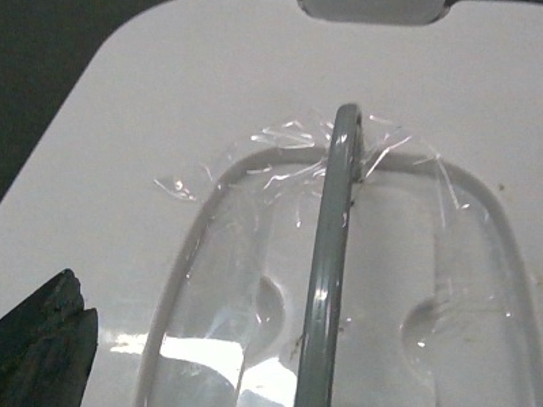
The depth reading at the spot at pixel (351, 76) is 8.2 inches.
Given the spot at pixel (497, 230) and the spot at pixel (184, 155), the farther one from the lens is the spot at pixel (184, 155).
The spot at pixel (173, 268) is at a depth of 6.5 inches.
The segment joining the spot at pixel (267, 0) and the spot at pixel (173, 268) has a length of 5.5 inches.
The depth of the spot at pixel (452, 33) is 8.7 inches.
